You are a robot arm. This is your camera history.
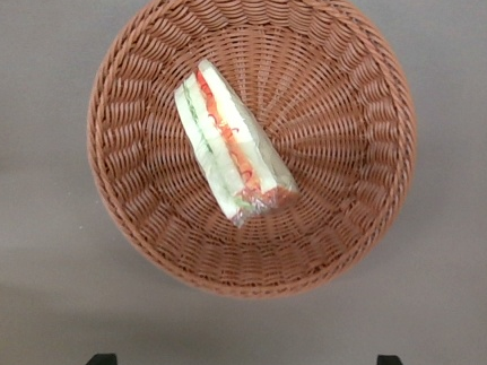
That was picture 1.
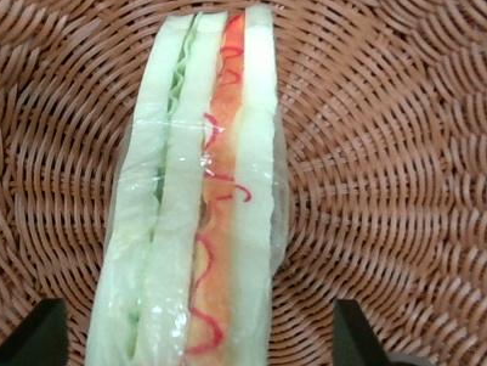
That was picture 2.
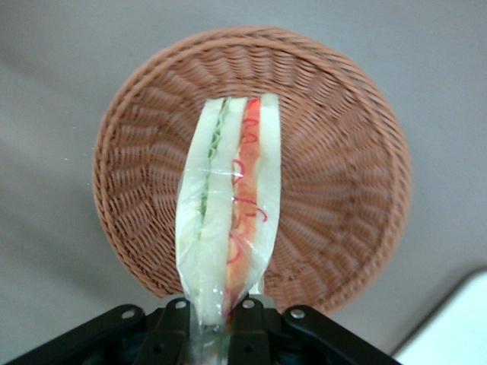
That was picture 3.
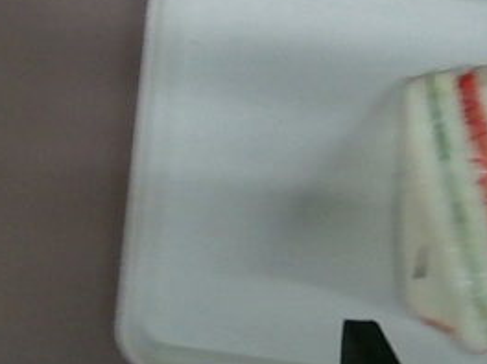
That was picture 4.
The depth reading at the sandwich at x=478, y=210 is 36 centimeters.
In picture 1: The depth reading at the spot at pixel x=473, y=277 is 46 centimeters.
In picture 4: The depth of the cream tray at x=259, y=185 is 42 centimeters.
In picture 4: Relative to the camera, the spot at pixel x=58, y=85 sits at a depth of 41 centimeters.
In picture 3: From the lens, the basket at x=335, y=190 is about 30 centimeters away.
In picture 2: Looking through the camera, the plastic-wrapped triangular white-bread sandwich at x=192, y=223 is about 14 centimeters away.
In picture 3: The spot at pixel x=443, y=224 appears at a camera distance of 32 centimeters.
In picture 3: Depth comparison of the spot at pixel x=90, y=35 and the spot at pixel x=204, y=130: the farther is the spot at pixel x=90, y=35.
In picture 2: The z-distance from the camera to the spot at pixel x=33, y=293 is 24 centimeters.
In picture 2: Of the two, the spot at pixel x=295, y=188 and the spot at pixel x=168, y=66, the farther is the spot at pixel x=295, y=188.
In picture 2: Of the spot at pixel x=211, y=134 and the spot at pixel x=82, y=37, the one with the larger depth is the spot at pixel x=82, y=37.
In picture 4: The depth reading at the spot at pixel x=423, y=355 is 46 centimeters.
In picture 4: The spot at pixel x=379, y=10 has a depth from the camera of 39 centimeters.
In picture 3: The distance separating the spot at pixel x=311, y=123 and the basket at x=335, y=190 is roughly 7 centimeters.
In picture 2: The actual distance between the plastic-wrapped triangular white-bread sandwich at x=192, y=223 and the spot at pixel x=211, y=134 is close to 3 centimeters.
